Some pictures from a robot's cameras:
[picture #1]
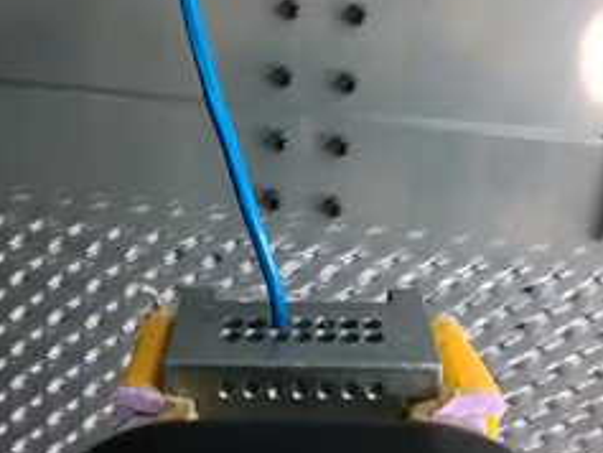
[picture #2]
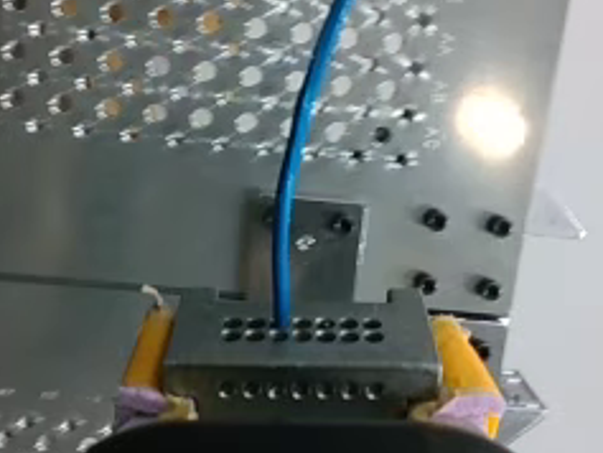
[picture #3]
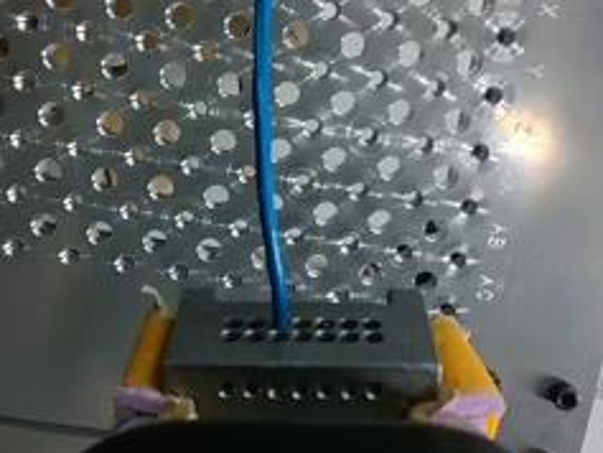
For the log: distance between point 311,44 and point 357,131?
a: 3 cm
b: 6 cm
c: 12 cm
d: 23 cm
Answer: a: 3 cm
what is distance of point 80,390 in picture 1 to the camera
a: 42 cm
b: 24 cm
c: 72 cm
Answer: a: 42 cm
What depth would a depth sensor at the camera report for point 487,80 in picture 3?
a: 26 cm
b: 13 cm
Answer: a: 26 cm
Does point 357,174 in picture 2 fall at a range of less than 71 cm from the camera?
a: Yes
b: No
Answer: a: Yes
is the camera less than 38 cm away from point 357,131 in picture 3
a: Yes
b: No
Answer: a: Yes
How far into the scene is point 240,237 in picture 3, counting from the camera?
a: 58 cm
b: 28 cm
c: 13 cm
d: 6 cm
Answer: b: 28 cm
